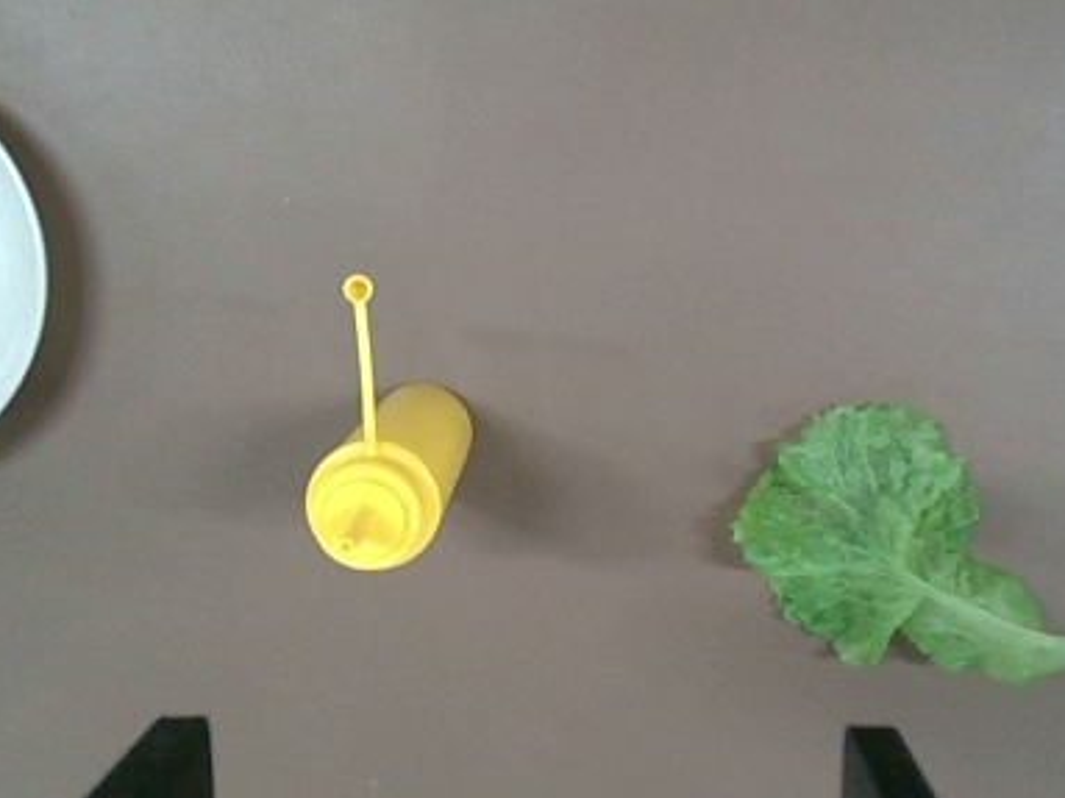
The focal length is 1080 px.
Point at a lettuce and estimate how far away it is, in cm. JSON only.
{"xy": [857, 521], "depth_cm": 50.4}
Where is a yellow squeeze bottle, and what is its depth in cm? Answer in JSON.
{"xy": [382, 490], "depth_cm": 36.6}
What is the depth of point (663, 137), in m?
0.50
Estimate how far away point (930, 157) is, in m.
0.50
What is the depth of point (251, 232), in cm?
50.5
